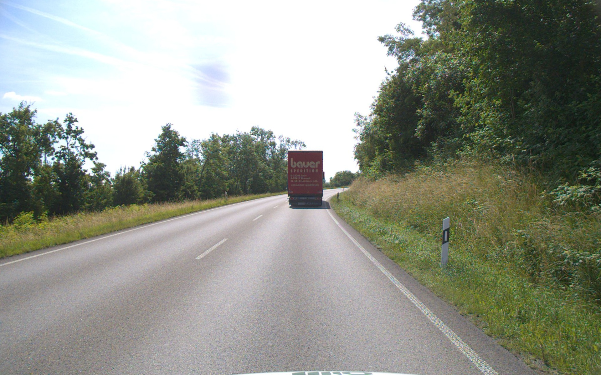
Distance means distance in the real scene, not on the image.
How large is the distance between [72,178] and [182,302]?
43714 millimetres

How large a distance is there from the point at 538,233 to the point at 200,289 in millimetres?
5730

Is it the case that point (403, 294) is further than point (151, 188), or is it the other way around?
point (151, 188)

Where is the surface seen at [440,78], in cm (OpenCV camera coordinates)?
(719, -537, 2689)

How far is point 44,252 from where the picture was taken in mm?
12073

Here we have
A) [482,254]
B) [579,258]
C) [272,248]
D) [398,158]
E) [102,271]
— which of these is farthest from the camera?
[398,158]

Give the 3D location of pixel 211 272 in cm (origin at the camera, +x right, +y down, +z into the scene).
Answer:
(-167, 150, 896)

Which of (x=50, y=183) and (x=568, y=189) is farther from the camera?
(x=50, y=183)

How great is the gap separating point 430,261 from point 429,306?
11.1ft

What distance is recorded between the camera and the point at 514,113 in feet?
63.3

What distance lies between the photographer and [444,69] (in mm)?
26841

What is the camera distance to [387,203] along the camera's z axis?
24.5 m

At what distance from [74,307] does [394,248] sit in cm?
794

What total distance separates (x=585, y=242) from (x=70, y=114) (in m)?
48.4

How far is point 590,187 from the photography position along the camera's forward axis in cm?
955

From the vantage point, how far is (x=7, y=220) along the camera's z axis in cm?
3473

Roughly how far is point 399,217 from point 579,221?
43.2ft

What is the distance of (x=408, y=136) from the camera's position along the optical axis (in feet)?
102

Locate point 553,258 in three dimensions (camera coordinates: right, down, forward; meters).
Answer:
(4.10, 1.16, 8.35)

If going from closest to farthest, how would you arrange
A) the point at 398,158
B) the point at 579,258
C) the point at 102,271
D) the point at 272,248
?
the point at 579,258
the point at 102,271
the point at 272,248
the point at 398,158

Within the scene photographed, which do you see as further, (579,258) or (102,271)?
(102,271)

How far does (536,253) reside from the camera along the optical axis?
353 inches

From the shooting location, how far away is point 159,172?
71.0m
